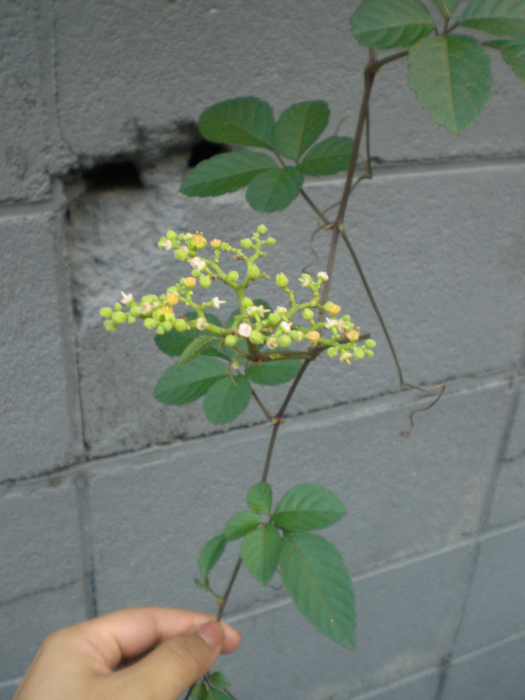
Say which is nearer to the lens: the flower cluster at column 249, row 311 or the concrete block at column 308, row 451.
flower cluster
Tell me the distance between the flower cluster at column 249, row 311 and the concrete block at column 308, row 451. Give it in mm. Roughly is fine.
345
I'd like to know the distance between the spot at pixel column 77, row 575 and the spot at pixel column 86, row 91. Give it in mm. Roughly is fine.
370
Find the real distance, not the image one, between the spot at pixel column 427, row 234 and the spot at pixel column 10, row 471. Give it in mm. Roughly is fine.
360
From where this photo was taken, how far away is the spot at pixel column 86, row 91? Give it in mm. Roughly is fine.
521
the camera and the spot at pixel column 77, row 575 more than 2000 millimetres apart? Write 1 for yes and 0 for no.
0
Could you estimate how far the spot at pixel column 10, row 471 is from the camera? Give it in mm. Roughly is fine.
602
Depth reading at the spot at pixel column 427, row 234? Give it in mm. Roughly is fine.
658
